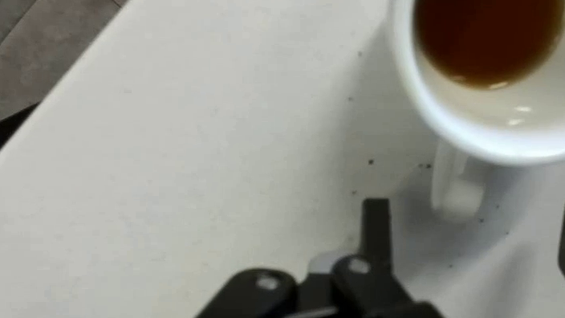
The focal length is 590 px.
need distance the smooth white countertop @ <172, 156> to pixel <520, 203>
10.8 centimeters

Say the depth of pixel <136, 269>.
18.7 centimeters

How far is the smooth white countertop @ <172, 156> from where the picture was taken?
17.6 centimeters

closer to camera: pixel <337, 246> or pixel <294, 294>?
pixel <294, 294>

From the camera, how far is pixel <257, 69>?
16.8 centimeters

From where this photo was taken, how far away is pixel <272, 158>?
17.6 centimeters

Distance of pixel <520, 203> from the lens?
17.9 centimeters

